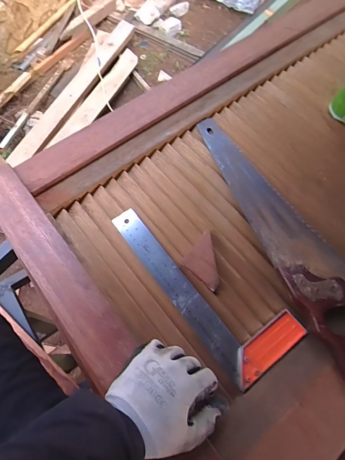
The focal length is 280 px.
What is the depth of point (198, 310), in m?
0.407
